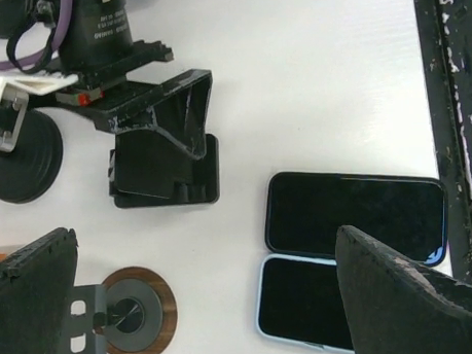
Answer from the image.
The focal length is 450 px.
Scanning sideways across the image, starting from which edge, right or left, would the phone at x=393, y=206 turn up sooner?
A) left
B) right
B

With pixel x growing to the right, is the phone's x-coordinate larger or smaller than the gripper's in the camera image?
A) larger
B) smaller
A

